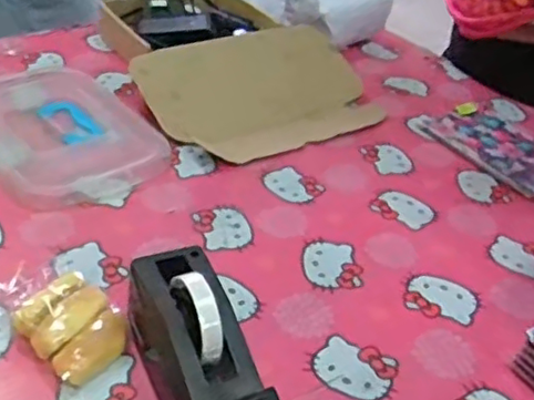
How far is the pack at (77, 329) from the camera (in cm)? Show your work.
Endpoints: (40, 289), (106, 369)
True size ≈ 10.3 cm
Size in pixels = √((106 − 40)² + (369 − 289)²) = 104 px
Focal length ≈ 690 px
Distance = focal length × true size / size in pixels = 690 × 10.3 / 104 = 68.3 cm
